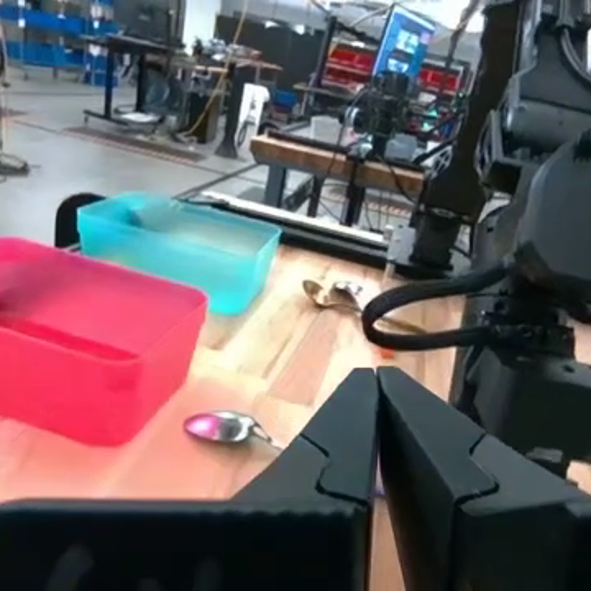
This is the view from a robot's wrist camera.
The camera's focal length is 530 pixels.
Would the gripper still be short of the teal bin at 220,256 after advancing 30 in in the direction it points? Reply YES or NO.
NO

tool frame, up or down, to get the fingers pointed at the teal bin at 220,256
down

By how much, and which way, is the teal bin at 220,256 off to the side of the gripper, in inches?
left 4.6 in

